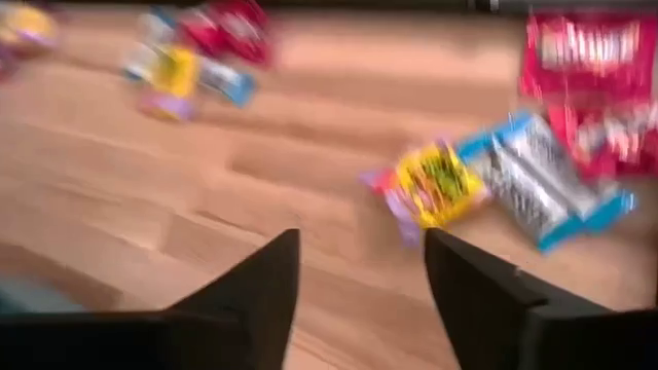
How far would the fingers have to move in a straight line to touch the yellow packet @ (440, 185)? [metres]
Answer:
0.156 meters
My fingers vs the blue-and-white packet @ (540, 185): how far apart, left to right? [metres]
Answer:
right: 0.132 meters
How far does the arm still need to advance before the fingertips are even with the blue-and-white packet @ (540, 185)? [metres]
Answer:
0.122 meters
